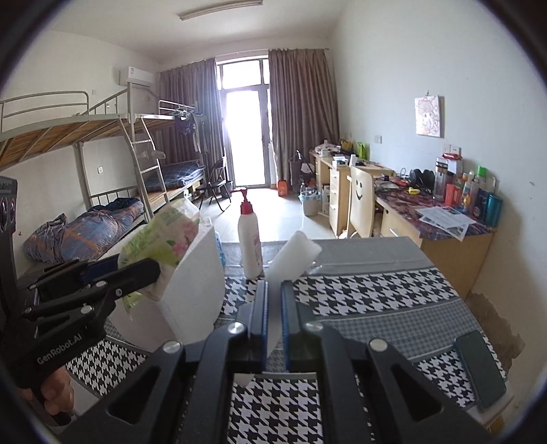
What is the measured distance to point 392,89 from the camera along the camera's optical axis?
1.33 m

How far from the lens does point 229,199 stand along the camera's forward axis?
3.38m

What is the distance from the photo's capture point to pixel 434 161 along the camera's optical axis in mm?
1054

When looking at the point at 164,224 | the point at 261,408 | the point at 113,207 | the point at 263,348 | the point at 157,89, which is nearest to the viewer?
the point at 263,348

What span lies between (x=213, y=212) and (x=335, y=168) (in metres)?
1.90

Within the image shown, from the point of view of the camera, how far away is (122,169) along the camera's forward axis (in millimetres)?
2467

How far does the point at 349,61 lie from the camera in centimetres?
207.4

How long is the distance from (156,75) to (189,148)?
177.3 cm

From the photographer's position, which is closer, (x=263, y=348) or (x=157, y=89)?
(x=263, y=348)

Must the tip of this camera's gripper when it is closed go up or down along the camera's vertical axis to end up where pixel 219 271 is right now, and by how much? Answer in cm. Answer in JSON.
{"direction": "down", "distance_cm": 3.2}

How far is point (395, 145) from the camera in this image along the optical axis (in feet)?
5.12

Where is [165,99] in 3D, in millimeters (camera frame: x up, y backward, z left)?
(2590, -3049, 2094)

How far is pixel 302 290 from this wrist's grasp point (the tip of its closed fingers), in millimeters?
300

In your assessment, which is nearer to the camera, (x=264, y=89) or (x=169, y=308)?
(x=169, y=308)

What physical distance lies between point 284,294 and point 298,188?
3370 mm

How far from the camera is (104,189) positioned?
2115mm

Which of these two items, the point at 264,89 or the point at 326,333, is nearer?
the point at 326,333

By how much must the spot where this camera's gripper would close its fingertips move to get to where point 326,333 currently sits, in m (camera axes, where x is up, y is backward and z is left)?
(-0.004, 0.054, -0.020)

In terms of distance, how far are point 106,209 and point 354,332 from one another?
92.32 inches

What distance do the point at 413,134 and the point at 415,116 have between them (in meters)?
0.15

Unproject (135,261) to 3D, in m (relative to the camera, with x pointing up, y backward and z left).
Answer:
(-0.020, -0.127, 0.099)

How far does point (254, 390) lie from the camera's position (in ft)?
0.74

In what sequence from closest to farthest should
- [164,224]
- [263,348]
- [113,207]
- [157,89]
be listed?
[263,348], [164,224], [113,207], [157,89]

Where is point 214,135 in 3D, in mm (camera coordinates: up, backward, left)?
(1745, -3375, 1070)

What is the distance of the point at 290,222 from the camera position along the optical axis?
8.308 feet

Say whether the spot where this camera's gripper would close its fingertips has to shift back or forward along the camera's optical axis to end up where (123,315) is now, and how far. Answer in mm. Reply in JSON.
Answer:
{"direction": "forward", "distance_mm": 94}

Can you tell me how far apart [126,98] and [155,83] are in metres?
0.94
